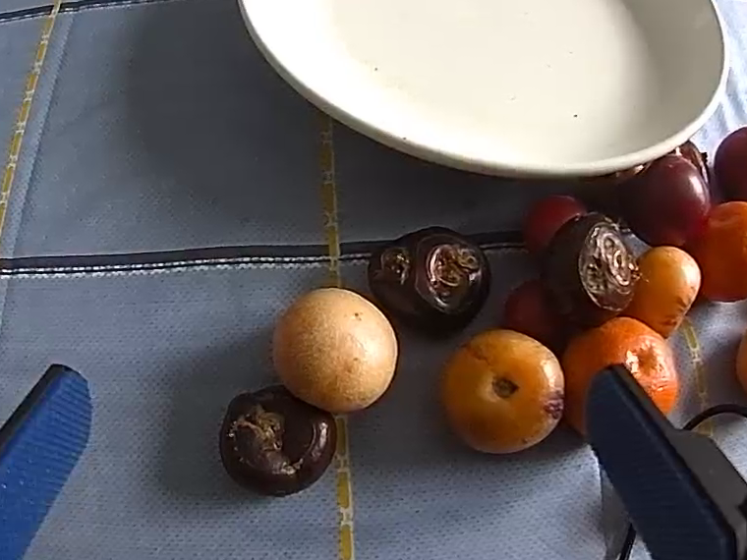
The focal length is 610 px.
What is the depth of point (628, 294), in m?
0.202
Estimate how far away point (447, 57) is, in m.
0.287
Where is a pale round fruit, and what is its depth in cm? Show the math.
Location: (336, 352)
Edges: (280, 318), (390, 381)
Apparent size = √((390 − 280)² + (381 − 318)²) = 127 px
Physical size ≈ 4.4 cm
Distance = focal length × physical size ÷ apparent size = 610 × 4.4 ÷ 127 = 21.1 cm
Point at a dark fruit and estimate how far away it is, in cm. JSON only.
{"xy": [276, 440], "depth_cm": 19.6}
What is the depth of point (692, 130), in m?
0.225
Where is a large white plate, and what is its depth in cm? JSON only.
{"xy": [484, 15], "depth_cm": 30.3}
